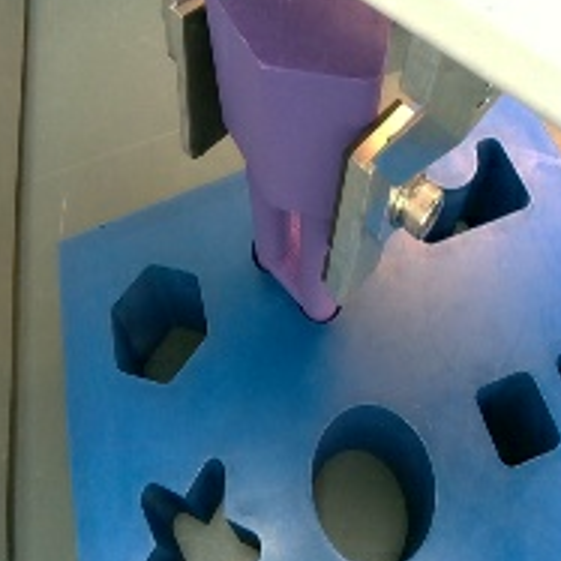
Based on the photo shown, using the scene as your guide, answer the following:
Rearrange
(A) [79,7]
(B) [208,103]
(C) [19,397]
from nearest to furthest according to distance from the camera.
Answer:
(B) [208,103] < (C) [19,397] < (A) [79,7]

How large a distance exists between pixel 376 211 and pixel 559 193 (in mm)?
138

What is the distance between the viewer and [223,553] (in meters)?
0.20

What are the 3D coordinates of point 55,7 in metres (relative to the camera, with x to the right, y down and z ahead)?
(-0.180, -0.165, 0.364)

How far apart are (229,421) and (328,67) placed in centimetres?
10.9

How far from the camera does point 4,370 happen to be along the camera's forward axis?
24.0 cm

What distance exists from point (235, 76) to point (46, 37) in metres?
0.29

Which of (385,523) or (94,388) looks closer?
(94,388)

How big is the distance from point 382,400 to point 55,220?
217 mm

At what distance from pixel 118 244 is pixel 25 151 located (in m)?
0.14

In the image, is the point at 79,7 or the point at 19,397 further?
the point at 79,7

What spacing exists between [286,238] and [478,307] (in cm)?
8.1

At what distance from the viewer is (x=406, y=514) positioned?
0.21 metres

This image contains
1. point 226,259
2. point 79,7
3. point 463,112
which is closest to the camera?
point 463,112

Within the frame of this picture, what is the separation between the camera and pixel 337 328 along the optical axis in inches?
7.76

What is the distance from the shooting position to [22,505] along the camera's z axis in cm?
22.2

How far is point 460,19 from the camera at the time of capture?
68 mm

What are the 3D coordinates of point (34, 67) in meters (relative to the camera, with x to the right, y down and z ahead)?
(-0.185, -0.120, 0.339)

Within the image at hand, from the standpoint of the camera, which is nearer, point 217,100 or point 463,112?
point 463,112

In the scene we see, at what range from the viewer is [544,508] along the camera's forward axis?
6.66 inches

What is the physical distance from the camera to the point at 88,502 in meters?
0.17

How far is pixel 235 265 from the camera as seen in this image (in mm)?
210

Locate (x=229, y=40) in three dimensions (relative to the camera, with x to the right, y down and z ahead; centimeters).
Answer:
(-1.4, -5.1, 13.2)
